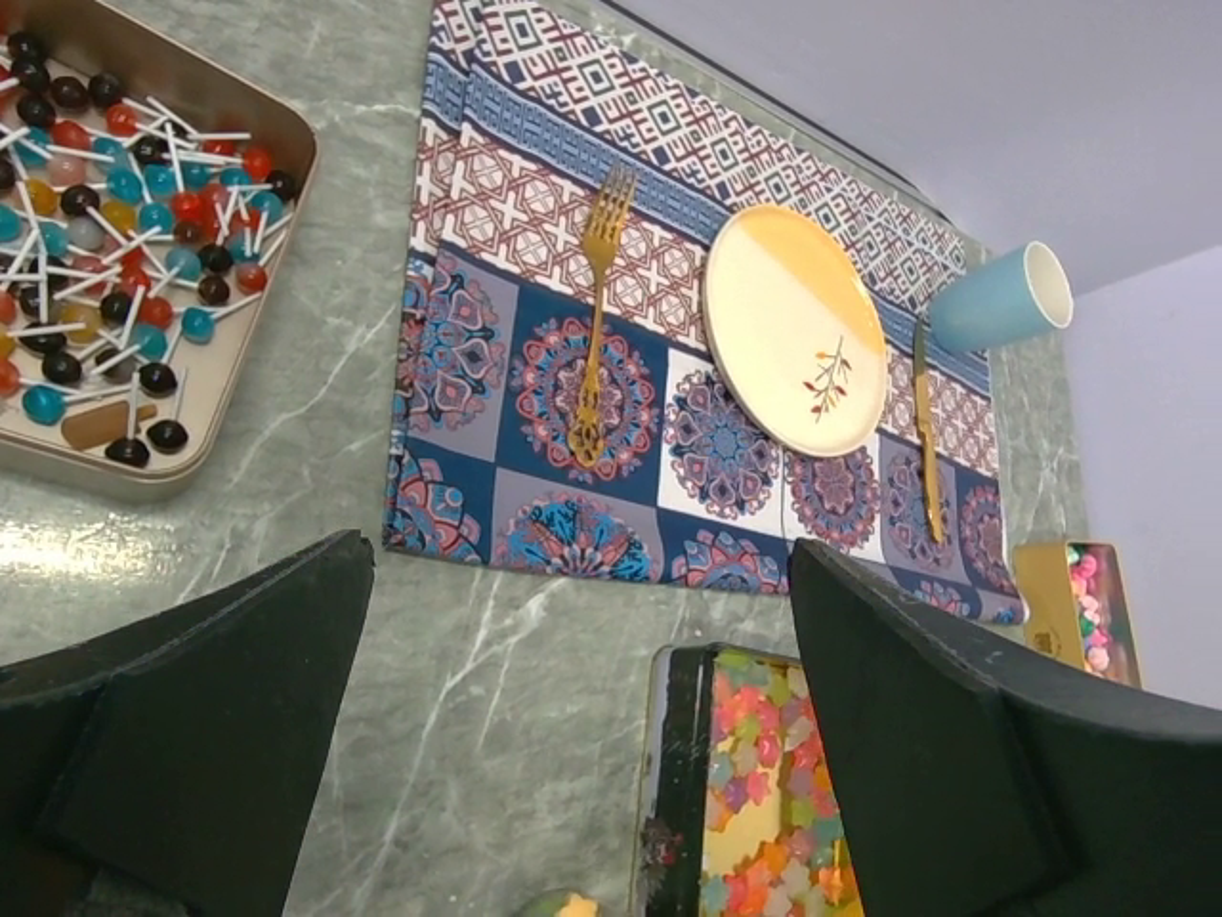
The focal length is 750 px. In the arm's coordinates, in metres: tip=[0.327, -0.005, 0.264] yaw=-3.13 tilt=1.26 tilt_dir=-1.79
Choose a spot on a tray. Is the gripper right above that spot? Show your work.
Tray: pixel (90, 37)
Going straight down, the gripper lands at: (293, 633)
Error right in the image ≈ -0.126 m
Error up in the image ≈ 0.243 m
Image right, in the arm's axes = (cos(yaw), sin(yaw)) = (cos(-3.13), sin(-3.13)) = (-1.000, -0.012)
Image up, in the arm's axes = (-sin(yaw), cos(yaw)) = (0.012, -1.000)
Move = error right × image right + error up × image up = -0.126 × (-1.000, -0.012) + 0.243 × (0.012, -1.000) = (0.129, -0.241) m
New position = tip + move = (0.327, -0.005) + (0.129, -0.241) = (0.456, -0.246) m
Distance to move = √(0.129² + (-0.241)²) = 0.273 m
Lined up (within 0.02 m)? 0.273 ≥ 0.02, so no
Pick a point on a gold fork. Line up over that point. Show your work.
Gold fork: pixel (608, 214)
Going straight down, the gripper lands at: (293, 633)
Error right in the image ≈ 0.164 m
Error up in the image ≈ 0.288 m
Image right, in the arm's axes = (cos(yaw), sin(yaw)) = (cos(-3.13), sin(-3.13)) = (-1.000, -0.012)
Image up, in the arm's axes = (-sin(yaw), cos(yaw)) = (0.012, -1.000)
Move = error right × image right + error up × image up = 0.164 × (-1.000, -0.012) + 0.288 × (0.012, -1.000) = (-0.161, -0.290) m
New position = tip + move = (0.327, -0.005) + (-0.161, -0.290) = (0.166, -0.295) m
Distance to move = √((-0.161)² + (-0.290)²) = 0.332 m
Lined up already (within 0.02 m)? 0.332 ≥ 0.02, so no
